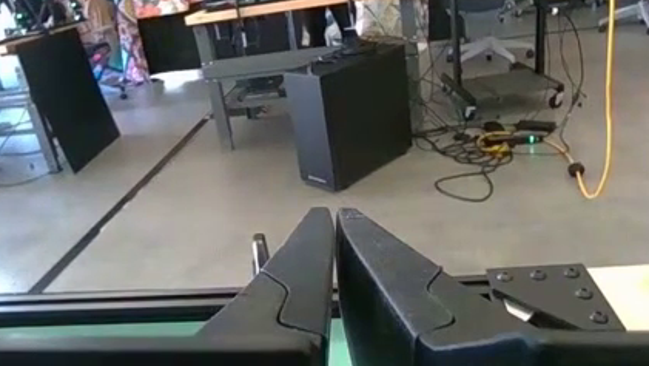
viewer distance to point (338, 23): 3.00 m
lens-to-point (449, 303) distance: 0.07 m
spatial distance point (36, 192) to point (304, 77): 1.83 m
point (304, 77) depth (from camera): 2.21 m
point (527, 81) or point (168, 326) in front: Point (168, 326)
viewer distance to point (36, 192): 2.87 m
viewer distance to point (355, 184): 2.42 m
